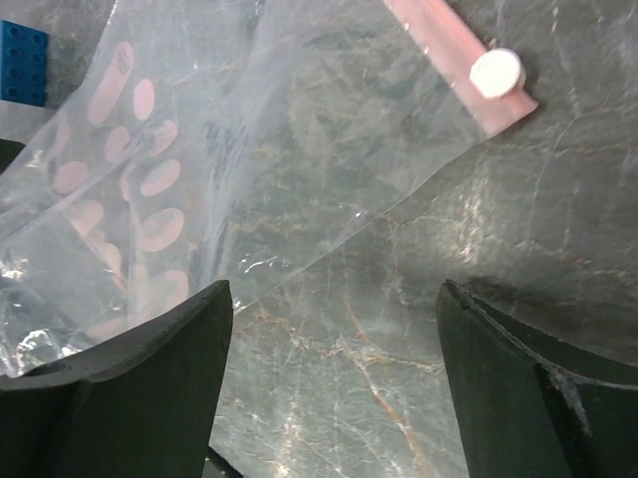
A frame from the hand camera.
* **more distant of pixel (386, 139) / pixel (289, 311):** Pixel (289, 311).
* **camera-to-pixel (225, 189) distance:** 235 mm.
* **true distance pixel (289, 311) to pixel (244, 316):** 33 mm.
